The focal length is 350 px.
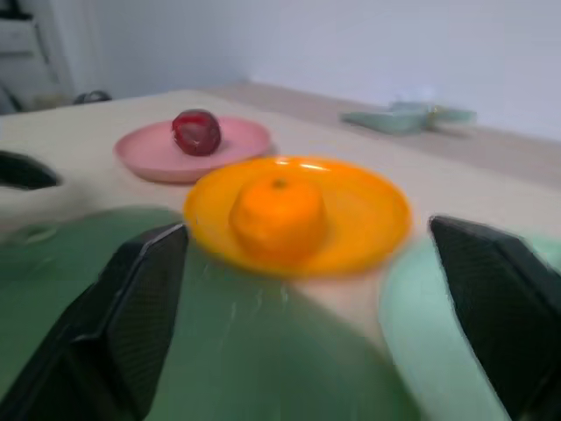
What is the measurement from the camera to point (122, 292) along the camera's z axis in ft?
0.20

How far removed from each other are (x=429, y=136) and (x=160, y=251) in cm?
50.5

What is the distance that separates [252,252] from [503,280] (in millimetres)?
185

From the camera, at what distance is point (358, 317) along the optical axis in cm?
21.1

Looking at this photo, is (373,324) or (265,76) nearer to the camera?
(373,324)

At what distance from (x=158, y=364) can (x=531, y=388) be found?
0.07 metres

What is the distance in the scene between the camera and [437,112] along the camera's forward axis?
0.54 metres

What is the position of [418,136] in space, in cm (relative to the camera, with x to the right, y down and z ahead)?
(20.8, -10.6, 50.3)

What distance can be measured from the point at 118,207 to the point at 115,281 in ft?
0.95

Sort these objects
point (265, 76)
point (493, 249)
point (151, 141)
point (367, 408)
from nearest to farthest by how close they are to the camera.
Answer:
point (493, 249)
point (367, 408)
point (151, 141)
point (265, 76)

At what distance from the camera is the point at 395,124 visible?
0.53 meters

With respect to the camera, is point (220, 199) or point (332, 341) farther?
point (220, 199)

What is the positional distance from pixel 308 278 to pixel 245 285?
43 millimetres

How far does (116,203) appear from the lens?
336 millimetres

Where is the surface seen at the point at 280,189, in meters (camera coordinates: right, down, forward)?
(0.003, -0.014, 0.241)

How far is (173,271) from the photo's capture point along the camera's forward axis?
0.275ft

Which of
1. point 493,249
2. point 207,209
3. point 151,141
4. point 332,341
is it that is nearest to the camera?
point 493,249

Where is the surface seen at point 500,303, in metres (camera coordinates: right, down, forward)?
(0.045, 0.019, 0.069)

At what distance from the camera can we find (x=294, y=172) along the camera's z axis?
1.221 feet

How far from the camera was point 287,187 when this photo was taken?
0.24 meters

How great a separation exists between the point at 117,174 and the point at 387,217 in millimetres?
301

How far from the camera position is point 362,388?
0.560ft

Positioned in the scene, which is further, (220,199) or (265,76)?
(265,76)
